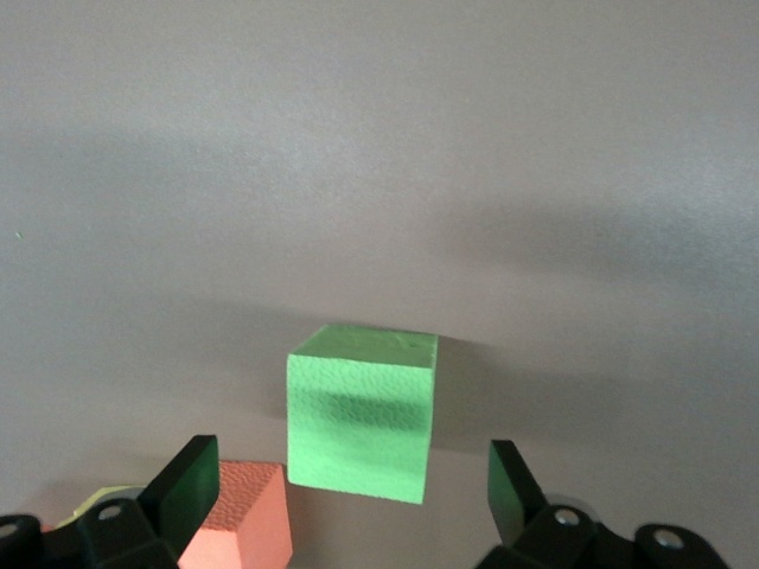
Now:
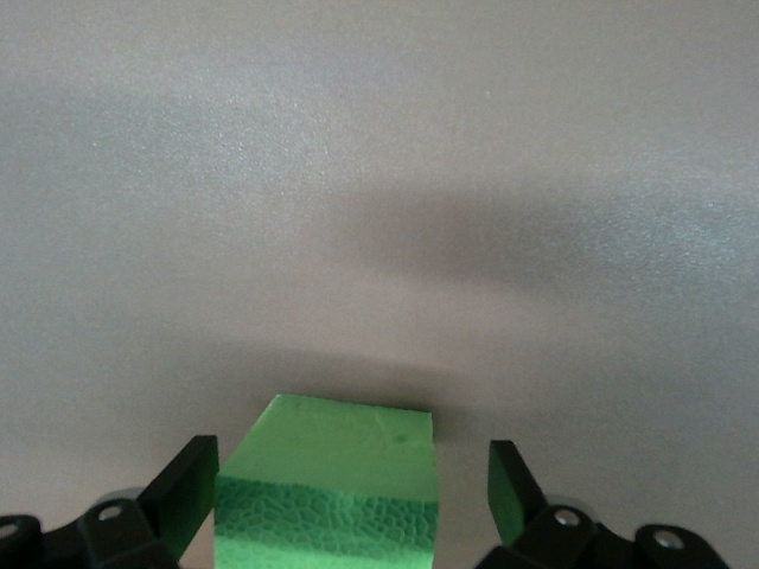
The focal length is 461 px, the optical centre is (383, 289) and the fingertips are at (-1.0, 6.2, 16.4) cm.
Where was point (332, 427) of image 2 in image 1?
[364, 339]
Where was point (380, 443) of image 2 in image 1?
[397, 347]
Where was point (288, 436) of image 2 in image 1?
[334, 342]
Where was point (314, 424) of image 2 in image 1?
[352, 337]
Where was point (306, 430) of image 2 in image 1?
[346, 340]
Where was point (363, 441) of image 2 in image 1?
[386, 345]
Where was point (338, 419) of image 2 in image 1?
[369, 335]
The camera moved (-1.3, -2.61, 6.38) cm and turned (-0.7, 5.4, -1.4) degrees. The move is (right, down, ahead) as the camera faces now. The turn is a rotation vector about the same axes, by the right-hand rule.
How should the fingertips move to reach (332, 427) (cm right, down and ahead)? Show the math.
Match in image 1: (364, 339)
Lens distortion: small
Corrected for the turn = (364, 339) rotated by (0.7, -5.4, 1.4) degrees = (319, 333)
Shift in y = 333 - 427 = -94 px
Pixels from centre = 333 - 289 = 44 px
Depth = (focal length * move down - pixels from centre * move ahead) / shift = (461 * (-2.61) - 44 * 6.38) / (-94) = (-1203.21 - 280.72) / (-94) = -1483.93 / (-94) = 15.8 cm
Right of the camera = (x - centre x) * depth / focal length = (332 - 383) * 15.8 / 461 = -1.7 cm
Down from the camera = (y - centre y) * depth / focal length = (427 - 289) * 15.8 / 461 = 4.7 cm
Offset = (right, down, depth) - fingertips = (-1.7, 4.7, 15.8) - (-1.0, 6.2, 16.4) = (-0.7, -1.5, -0.6) cm
Between the fingers? maybe
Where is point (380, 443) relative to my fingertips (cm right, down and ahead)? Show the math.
Match in image 1: (397, 347)
Lens distortion: small
Corrected for the turn = (397, 347) rotated by (0.7, -5.4, 1.4) degrees = (352, 341)
Shift in y = 341 - 443 = -102 px
Pixels from centre = 341 - 289 = 52 px
Depth = (focal length * move down - pixels from centre * move ahead) / shift = (461 * (-2.61) - 52 * 6.38) / (-102) = (-1203.21 - 331.76) / (-102) = -1534.97 / (-102) = 15.0 cm
Right of the camera = (x - centre x) * depth / focal length = (380 - 383) * 15.0 / 461 = -0.1 cm
Down from the camera = (y - centre y) * depth / focal length = (443 - 289) * 15.0 / 461 = 5.0 cm
Offset = (right, down, depth) - fingertips = (-0.1, 5.0, 15.0) - (-1.0, 6.2, 16.4) = (0.9, -1.2, -1.4) cm
Between the fingers? maybe
